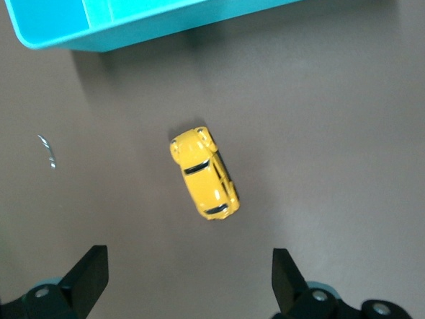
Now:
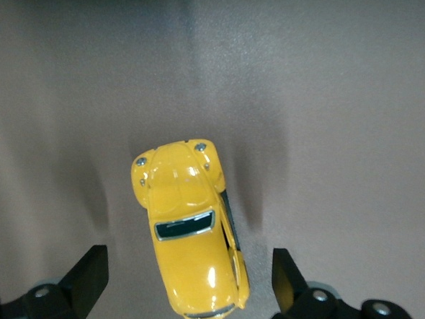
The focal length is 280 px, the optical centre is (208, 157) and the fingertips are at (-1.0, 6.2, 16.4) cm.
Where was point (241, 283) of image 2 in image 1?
[230, 196]
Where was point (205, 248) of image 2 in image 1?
[207, 178]
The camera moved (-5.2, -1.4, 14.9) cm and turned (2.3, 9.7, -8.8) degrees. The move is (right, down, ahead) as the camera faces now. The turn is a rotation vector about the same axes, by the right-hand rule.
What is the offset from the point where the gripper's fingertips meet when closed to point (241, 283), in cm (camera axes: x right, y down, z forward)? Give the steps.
Match in image 1: (230, 196)
Lens distortion: small
With the camera's turn undone = (230, 196) rotated by (-2.3, -9.7, 8.8) degrees = (175, 207)
Shift in y = 207 - 283 = -76 px
Pixels from centre = 207 - 157 = 50 px
Depth = (focal length * move down - pixels from centre * move ahead) / shift = (280 * (-1.4) - 50 * 14.9) / (-76) = (-392 - 745) / (-76) = -1137 / (-76) = 15.0 cm
Right of the camera = (x - centre x) * depth / focal length = (241 - 208) * 15.0 / 280 = 1.8 cm
Down from the camera = (y - centre y) * depth / focal length = (283 - 157) * 15.0 / 280 = 6.8 cm
From the fingertips = (right, down, depth) - fingertips = (1.8, 6.8, 15.0) - (-1.0, 6.2, 16.4) = (2.8, 0.6, -1.4) cm
Would the fingertips close on that exact spot? maybe
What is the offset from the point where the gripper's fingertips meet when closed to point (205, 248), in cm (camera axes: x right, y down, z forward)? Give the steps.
Match in image 1: (207, 178)
Lens distortion: small
With the camera's turn undone = (207, 178) rotated by (-2.3, -9.7, 8.8) degrees = (155, 186)
Shift in y = 186 - 248 = -62 px
Pixels from centre = 186 - 157 = 29 px
Depth = (focal length * move down - pixels from centre * move ahead) / shift = (280 * (-1.4) - 29 * 14.9) / (-62) = (-392 - 432.1) / (-62) = -824.1 / (-62) = 13.3 cm
Right of the camera = (x - centre x) * depth / focal length = (205 - 208) * 13.3 / 280 = -0.1 cm
Down from the camera = (y - centre y) * depth / focal length = (248 - 157) * 13.3 / 280 = 4.3 cm
From the fingertips = (right, down, depth) - fingertips = (-0.1, 4.3, 13.3) - (-1.0, 6.2, 16.4) = (0.9, -1.9, -3.1) cm
Would the fingertips close on that exact spot? no
